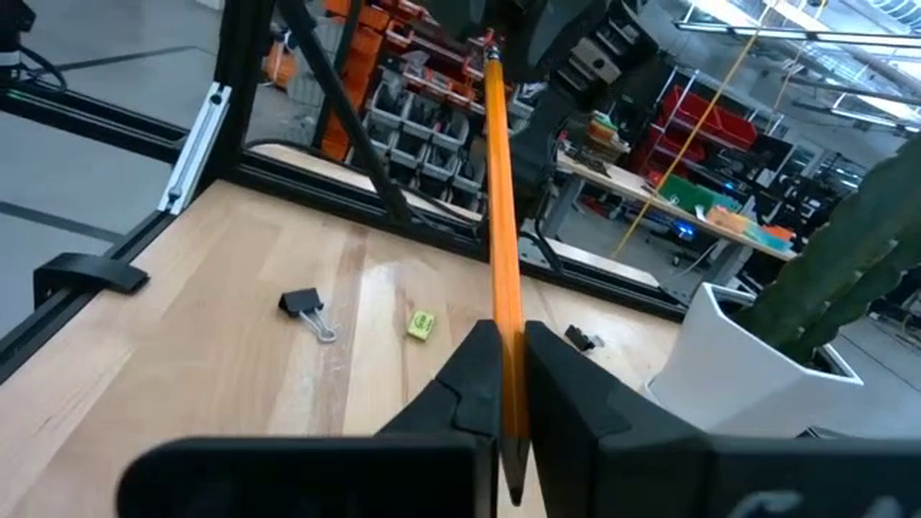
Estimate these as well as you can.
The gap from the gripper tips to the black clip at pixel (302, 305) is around 322 mm.
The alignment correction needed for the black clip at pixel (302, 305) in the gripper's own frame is 147 mm left and 118 mm down.
